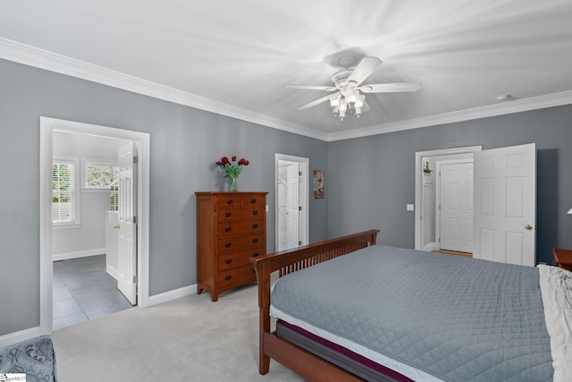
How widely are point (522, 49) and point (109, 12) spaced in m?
3.36

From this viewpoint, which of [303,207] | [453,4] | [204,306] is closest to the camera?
[453,4]

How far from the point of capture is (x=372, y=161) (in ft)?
17.2

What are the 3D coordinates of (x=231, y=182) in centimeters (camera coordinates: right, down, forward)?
(-78, -11, 390)

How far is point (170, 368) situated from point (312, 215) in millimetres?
3828

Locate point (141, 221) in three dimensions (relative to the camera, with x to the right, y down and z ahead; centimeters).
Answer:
(-168, 35, 321)

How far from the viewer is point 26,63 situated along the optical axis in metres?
2.46

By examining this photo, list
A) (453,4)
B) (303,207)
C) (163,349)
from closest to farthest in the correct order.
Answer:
(453,4)
(163,349)
(303,207)

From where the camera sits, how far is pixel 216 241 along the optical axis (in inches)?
133

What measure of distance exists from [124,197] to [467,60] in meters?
4.10

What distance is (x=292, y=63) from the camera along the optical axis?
2.69 metres

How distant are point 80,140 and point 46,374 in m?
5.66

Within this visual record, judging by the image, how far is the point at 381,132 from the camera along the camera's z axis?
511cm

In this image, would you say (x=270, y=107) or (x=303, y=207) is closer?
(x=270, y=107)

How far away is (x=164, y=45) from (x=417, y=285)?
276cm

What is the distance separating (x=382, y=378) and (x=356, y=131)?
4.58m

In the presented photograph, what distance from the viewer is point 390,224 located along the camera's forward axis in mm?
5023

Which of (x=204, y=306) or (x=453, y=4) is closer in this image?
(x=453, y=4)

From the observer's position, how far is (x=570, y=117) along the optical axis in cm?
349

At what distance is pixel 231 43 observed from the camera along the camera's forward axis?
235 centimetres

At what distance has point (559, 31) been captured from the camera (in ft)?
7.09

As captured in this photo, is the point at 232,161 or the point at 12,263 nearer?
the point at 12,263

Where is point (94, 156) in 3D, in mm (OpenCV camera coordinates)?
(-4040, -735, 5809)
